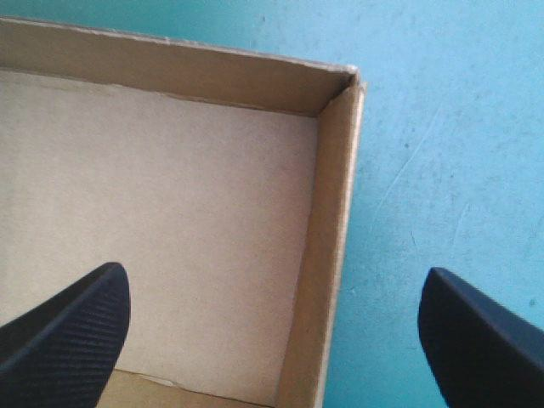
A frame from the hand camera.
the box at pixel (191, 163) left-right offset from the gripper axis:
2.0 inches to the left
